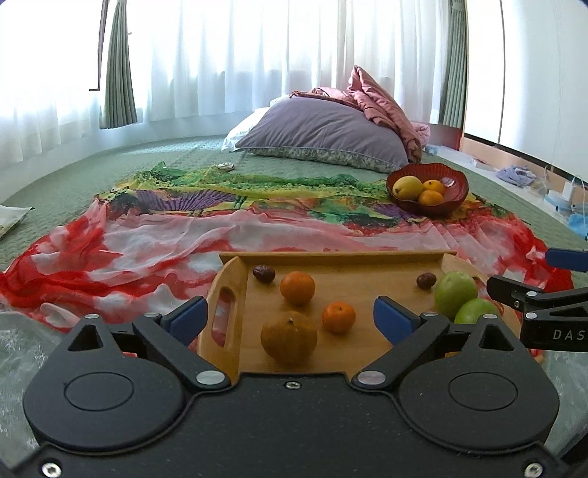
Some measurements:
Q: Is the spot at <370, 203> nearer to the camera than the spot at <293, 56>, or the other way round?
A: spot at <370, 203>
Q: Tell me the distance from the camera to the spot at <412, 177>. [mm]
A: 623
Q: Estimate the distance between the camera and the spot at <108, 250>. [mm]
A: 400
Q: How far away from the viewer does the spot at <404, 395> sit in mm?
A: 51
Q: distance from camera to the spot at <225, 198> in mm?
A: 616
Q: Need depth of the spot at <197, 63> from the camera. [mm]
A: 1383
